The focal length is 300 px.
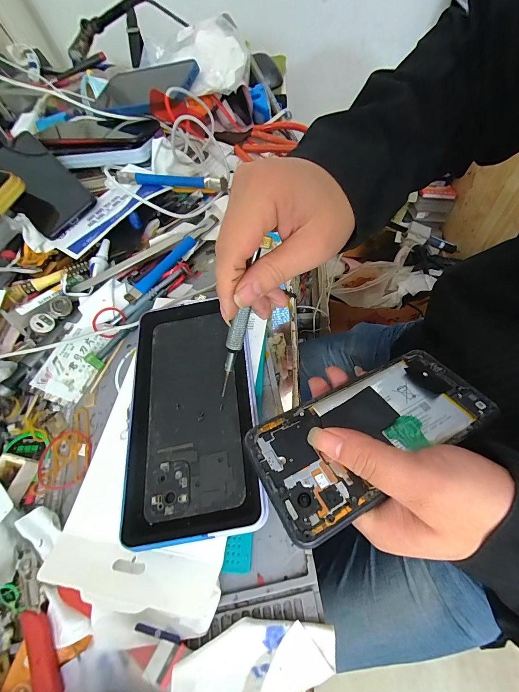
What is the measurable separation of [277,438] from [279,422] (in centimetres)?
1.1

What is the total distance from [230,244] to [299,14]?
96.5 centimetres

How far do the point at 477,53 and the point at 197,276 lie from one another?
0.30 m

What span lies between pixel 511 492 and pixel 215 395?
0.19 m

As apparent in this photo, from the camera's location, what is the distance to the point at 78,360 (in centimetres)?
29.4

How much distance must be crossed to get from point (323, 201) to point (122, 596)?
10.57 inches

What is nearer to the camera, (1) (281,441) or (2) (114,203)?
(1) (281,441)

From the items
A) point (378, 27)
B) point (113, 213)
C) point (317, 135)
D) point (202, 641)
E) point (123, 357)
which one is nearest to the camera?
point (202, 641)

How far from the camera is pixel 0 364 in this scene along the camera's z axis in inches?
11.45

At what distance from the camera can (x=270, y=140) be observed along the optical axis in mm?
423

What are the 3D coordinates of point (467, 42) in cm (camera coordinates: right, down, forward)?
(16.6, -24.1, 22.1)

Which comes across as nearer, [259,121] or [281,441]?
[281,441]

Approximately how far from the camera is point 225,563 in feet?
0.65

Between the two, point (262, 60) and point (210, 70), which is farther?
point (262, 60)

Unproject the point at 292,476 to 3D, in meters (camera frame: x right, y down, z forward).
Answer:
(0.020, 0.075, 0.171)

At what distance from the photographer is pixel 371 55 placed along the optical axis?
0.77 m

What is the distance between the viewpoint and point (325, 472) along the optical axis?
17.1 cm

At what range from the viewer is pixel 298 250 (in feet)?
0.60

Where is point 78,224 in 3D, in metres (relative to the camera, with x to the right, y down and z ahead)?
(-0.206, -0.141, 0.357)

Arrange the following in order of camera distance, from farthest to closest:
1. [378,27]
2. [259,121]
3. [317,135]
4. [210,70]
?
1. [378,27]
2. [259,121]
3. [210,70]
4. [317,135]

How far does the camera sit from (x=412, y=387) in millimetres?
207

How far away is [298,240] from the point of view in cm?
18.2

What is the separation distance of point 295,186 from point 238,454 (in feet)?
0.59
